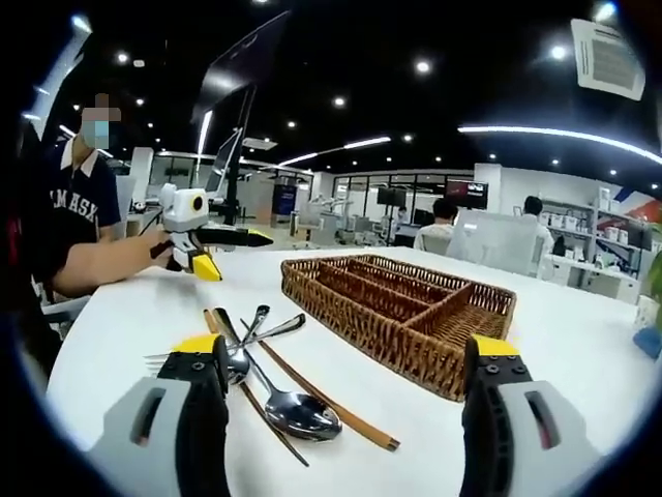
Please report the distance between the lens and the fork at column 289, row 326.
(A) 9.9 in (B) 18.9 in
A
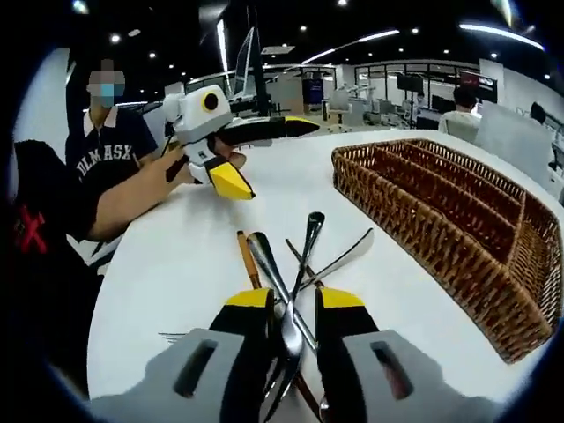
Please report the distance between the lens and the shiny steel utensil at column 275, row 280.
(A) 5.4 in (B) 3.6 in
A
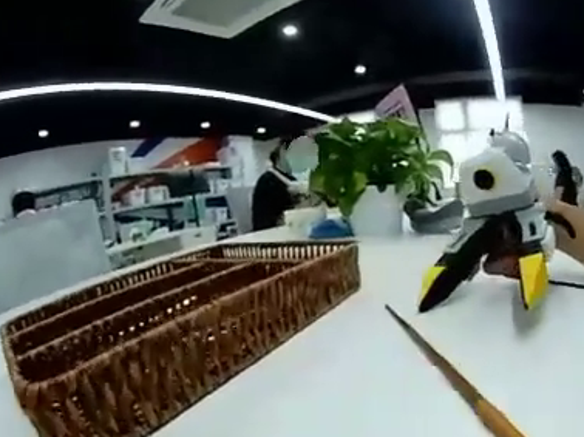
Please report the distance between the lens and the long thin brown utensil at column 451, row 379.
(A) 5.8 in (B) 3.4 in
A
